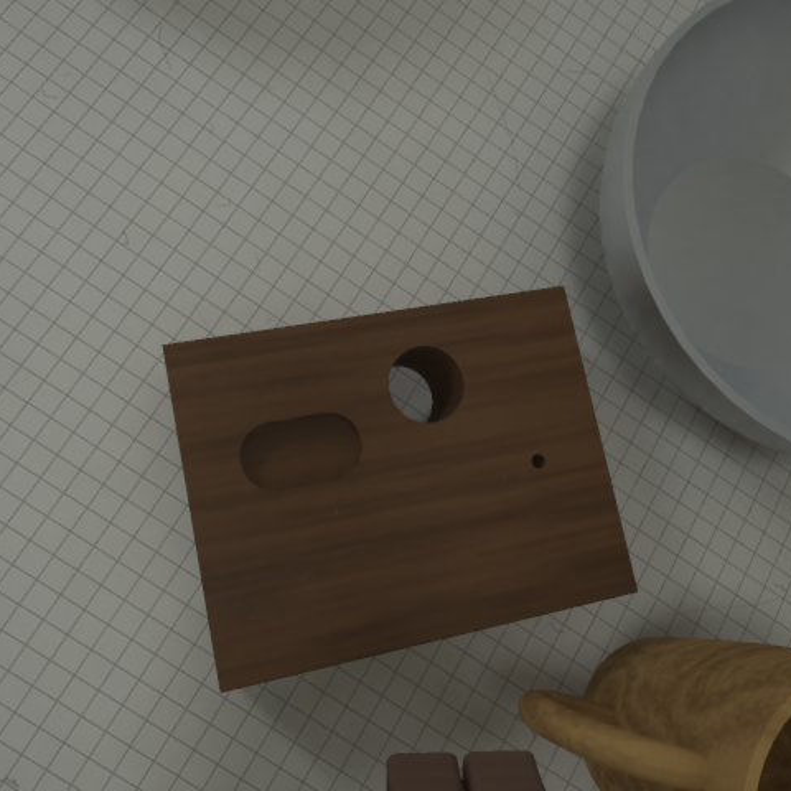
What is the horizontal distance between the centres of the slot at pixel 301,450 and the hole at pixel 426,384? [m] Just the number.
0.04

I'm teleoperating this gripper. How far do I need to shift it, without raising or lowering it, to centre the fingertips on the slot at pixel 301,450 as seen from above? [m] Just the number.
0.06

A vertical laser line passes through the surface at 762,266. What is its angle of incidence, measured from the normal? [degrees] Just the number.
0

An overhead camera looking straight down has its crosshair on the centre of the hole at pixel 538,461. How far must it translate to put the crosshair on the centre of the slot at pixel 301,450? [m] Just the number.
0.07

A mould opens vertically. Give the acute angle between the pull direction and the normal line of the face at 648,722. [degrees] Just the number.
85

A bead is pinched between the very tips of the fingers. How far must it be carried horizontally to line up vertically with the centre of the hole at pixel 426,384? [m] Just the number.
0.09

